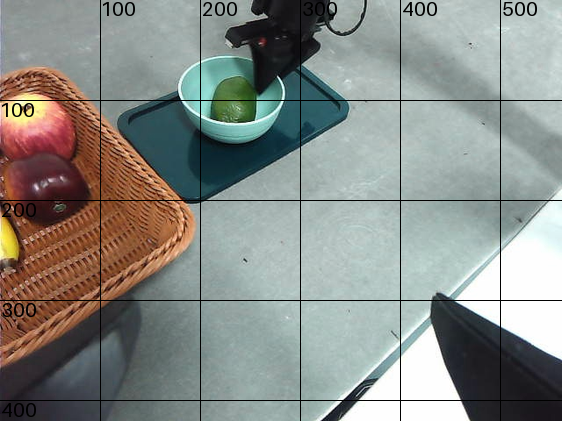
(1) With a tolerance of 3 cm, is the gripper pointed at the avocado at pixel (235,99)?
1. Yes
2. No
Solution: 2
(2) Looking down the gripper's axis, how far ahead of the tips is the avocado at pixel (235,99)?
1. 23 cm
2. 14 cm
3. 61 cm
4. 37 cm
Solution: 4
